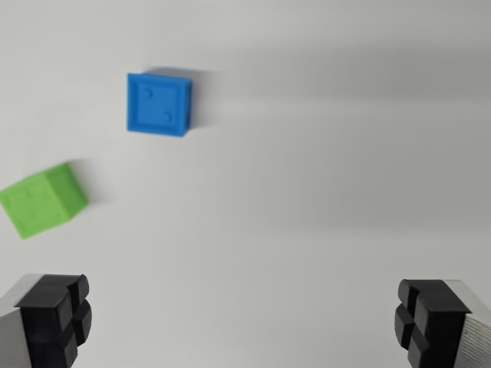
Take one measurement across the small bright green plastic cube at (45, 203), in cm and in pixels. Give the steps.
True span ≈ 5.5 cm
Opposite edges: (32, 175), (56, 226)
Apparent span = √((56 - 32)² + (226 - 175)²) = 56 px
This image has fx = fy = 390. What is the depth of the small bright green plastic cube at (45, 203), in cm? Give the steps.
Distance from the camera = focal length × true span / apparent span = 390 × 5.5 / 56 = 38.3 cm
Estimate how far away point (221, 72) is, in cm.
41.0
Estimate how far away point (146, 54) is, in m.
0.404
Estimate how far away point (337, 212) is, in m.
0.452
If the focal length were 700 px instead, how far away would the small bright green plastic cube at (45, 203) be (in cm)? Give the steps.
Distance from the camera = focal length × true span / apparent span = 700 × 5.5 / 56 = 68.8 cm
